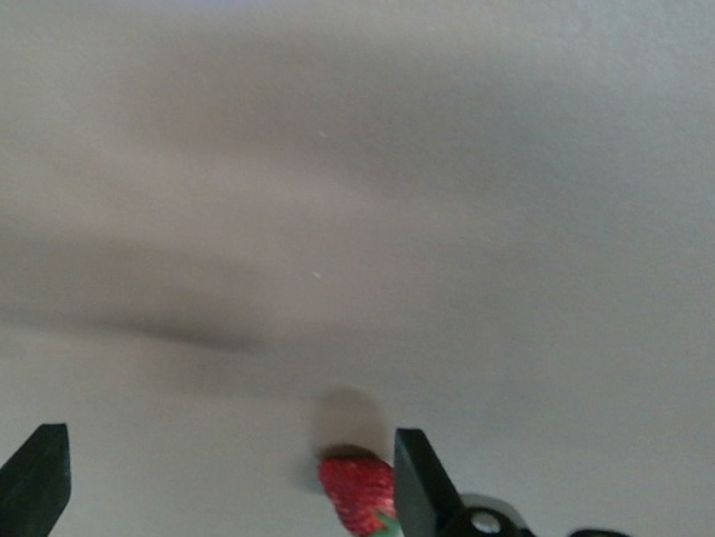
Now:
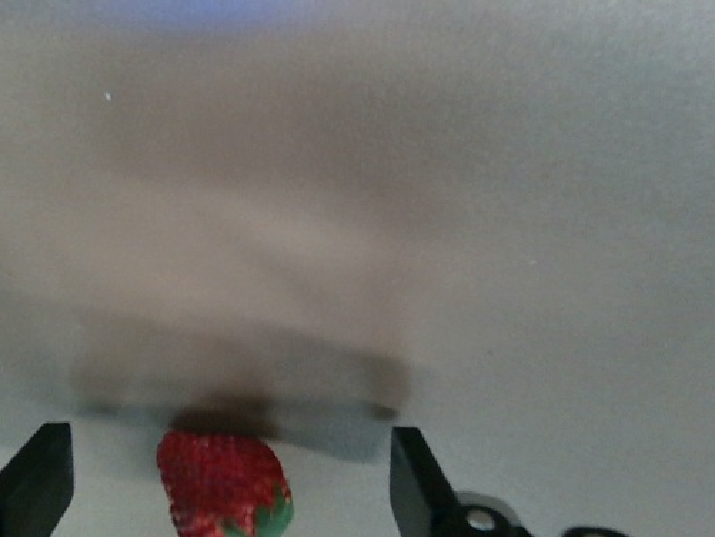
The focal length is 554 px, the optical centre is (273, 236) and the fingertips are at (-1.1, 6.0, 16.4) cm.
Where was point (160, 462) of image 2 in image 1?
[323, 478]
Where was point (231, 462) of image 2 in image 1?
[375, 475]
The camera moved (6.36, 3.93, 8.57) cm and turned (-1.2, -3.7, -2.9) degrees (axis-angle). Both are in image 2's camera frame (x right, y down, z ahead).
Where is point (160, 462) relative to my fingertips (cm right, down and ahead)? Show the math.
Same point in image 1: (323, 478)
Lens distortion: small
Corrected for the turn = (323, 478) rotated by (1.2, 3.7, 2.9) degrees = (347, 469)
Parallax in x = 347 - 160 = 187 px
Pixels from centre = 347 - 273 = 74 px
Depth = (focal length * move right - pixels from centre * move ahead) / parallax = (554 * 6.36 - 74 * 8.57) / 187 = (3523.44 - 634.18) / 187 = 2889.26 / 187 = 15.5 cm
Right of the camera = (x - centre x) * depth / focal length = (160 - 273) * 15.5 / 554 = -3.2 cm
Down from the camera = (y - centre y) * depth / focal length = (462 - 236) * 15.5 / 554 = 6.3 cm
Offset = (right, down, depth) - fingertips = (-3.2, 6.3, 15.5) - (-1.1, 6.0, 16.4) = (-2.1, 0.3, -0.9) cm
If I closed now, would that point be between the fingertips? maybe
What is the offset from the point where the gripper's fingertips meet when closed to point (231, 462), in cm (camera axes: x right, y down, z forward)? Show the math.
Same point in image 1: (375, 475)
Lens distortion: small
Corrected for the turn = (375, 475) rotated by (1.2, 3.7, 2.9) degrees = (399, 470)
Parallax in x = 399 - 231 = 168 px
Pixels from centre = 399 - 273 = 126 px
Depth = (focal length * move right - pixels from centre * move ahead) / parallax = (554 * 6.36 - 126 * 8.57) / 168 = (3523.44 - 1079.82) / 168 = 2443.62 / 168 = 14.5 cm
Right of the camera = (x - centre x) * depth / focal length = (231 - 273) * 14.5 / 554 = -1.1 cm
Down from the camera = (y - centre y) * depth / focal length = (462 - 236) * 14.5 / 554 = 5.9 cm
Offset = (right, down, depth) - fingertips = (-1.1, 5.9, 14.5) - (-1.1, 6.0, 16.4) = (0.0, -0.1, -1.9) cm
If I closed now, would that point be between the fingertips? yes
